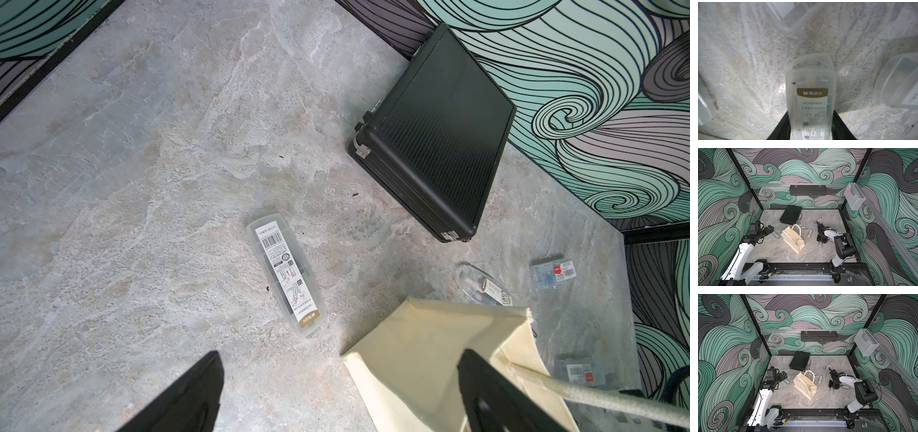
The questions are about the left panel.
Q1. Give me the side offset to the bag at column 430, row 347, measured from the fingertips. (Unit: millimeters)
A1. Roughly 86 mm to the right.

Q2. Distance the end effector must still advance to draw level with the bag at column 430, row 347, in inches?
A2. 3.7 in more.

